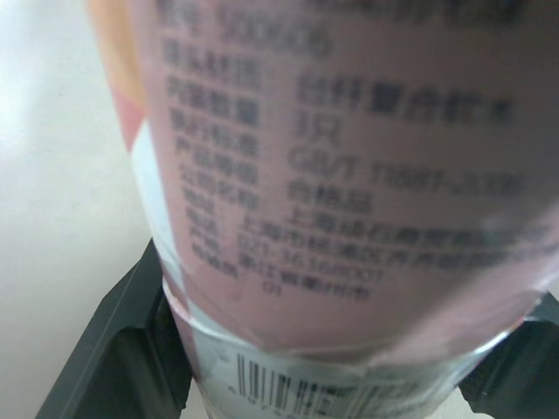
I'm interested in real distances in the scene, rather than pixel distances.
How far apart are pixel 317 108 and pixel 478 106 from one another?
0.018m

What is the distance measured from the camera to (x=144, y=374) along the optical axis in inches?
2.39

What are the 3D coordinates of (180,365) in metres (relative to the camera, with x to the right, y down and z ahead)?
(-0.020, 0.031, 0.067)

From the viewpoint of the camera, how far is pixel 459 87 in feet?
0.121

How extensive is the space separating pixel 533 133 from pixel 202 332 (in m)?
0.054

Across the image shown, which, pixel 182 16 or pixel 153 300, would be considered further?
pixel 153 300

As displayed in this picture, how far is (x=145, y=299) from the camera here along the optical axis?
6.0 cm

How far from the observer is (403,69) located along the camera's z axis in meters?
0.037

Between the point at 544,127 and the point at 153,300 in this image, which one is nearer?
the point at 544,127

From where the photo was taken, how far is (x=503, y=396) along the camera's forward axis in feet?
0.208

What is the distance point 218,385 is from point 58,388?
0.99 inches

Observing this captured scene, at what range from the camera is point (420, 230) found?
0.044 meters

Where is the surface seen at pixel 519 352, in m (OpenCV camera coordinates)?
(0.042, 0.025, 0.059)

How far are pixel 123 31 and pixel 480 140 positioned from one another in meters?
0.046

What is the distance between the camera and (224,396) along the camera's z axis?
0.062m

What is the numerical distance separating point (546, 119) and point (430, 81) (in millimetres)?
14

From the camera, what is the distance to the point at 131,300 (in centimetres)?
6.1

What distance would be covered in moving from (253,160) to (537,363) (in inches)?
2.35

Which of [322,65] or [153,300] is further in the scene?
[153,300]

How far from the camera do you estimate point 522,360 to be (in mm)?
59

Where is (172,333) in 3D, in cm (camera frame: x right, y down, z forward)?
(-2.0, 2.3, 6.4)
